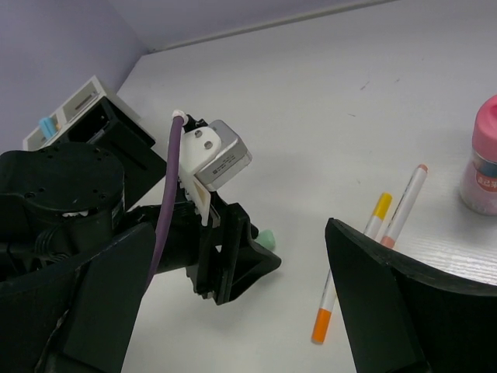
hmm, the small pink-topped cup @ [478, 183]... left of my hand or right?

right

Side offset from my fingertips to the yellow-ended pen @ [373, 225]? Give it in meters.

right by 0.14

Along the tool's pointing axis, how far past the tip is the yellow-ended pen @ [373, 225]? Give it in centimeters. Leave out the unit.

9

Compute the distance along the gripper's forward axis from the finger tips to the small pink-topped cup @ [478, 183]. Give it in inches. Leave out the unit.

3

